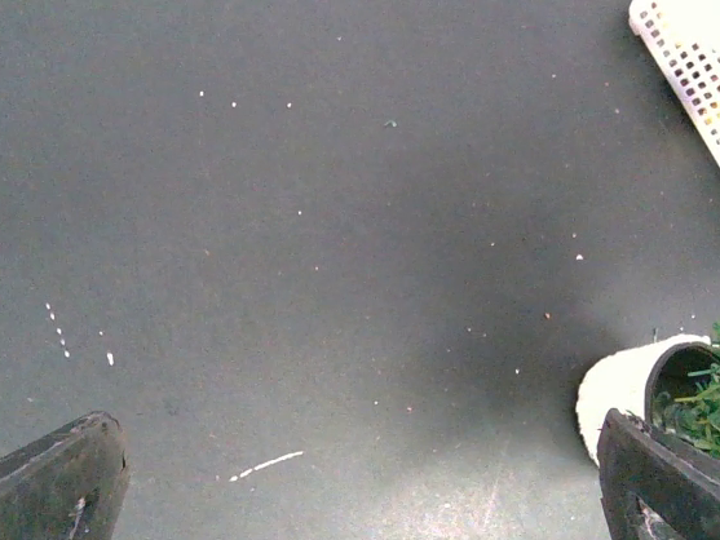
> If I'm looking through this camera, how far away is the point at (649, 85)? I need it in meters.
Approximately 0.469 m.
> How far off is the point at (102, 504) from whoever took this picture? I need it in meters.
About 0.086 m from the camera.
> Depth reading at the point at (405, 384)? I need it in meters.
About 0.319 m from the camera.
